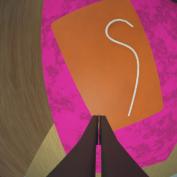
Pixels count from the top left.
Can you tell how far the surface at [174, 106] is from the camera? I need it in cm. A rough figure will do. 25 cm
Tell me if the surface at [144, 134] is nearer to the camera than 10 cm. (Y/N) N
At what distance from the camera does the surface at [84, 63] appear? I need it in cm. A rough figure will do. 24 cm
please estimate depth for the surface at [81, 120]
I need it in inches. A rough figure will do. 11 in
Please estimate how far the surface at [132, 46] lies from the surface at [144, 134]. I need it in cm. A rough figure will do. 30 cm
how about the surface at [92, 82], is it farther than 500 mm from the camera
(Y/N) N
